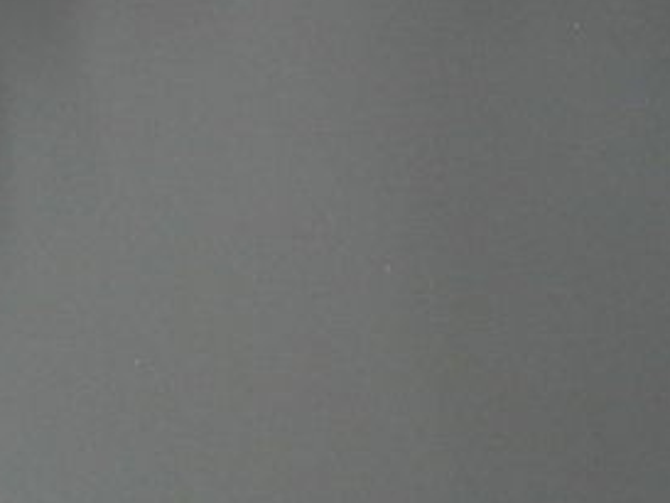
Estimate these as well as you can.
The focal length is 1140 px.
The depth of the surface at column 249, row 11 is 0.418 m.
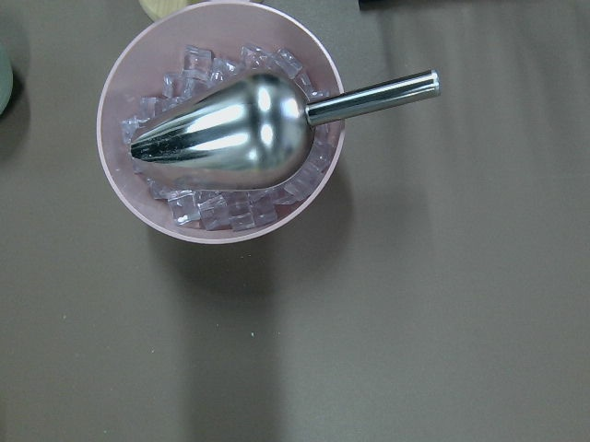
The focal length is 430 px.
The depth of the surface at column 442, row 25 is 0.424 m.
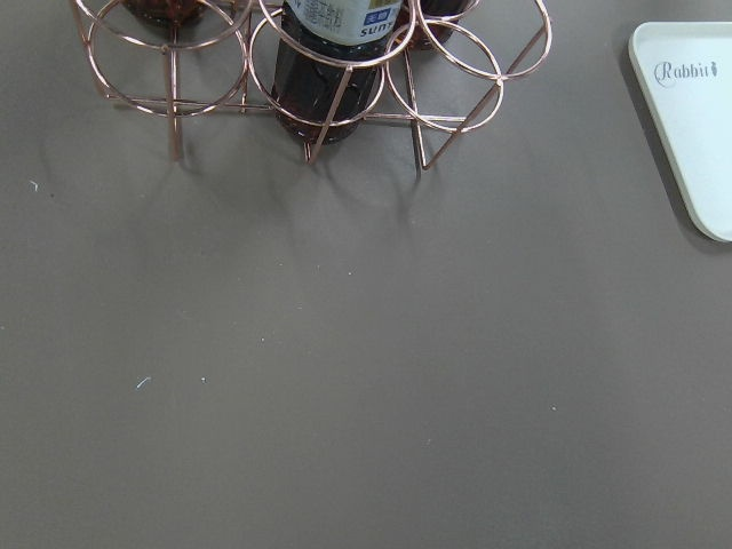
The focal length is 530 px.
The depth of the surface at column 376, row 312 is 0.366 m.
